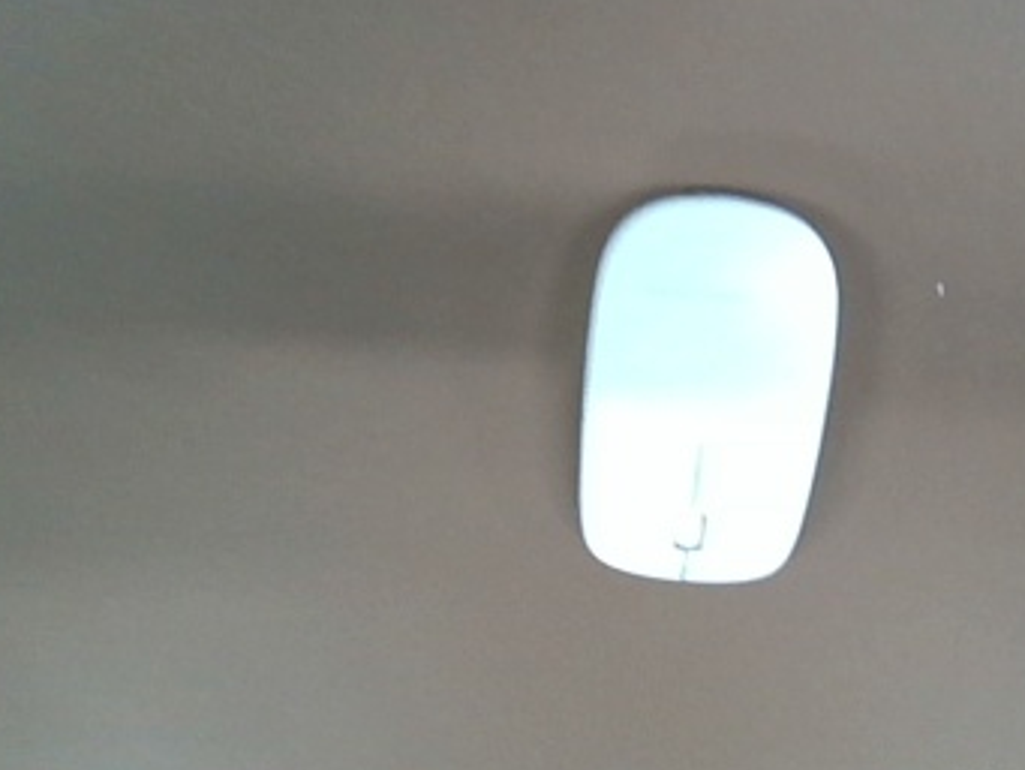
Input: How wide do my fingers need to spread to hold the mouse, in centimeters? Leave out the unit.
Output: 5.9
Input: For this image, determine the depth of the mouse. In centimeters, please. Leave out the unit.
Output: 28.0
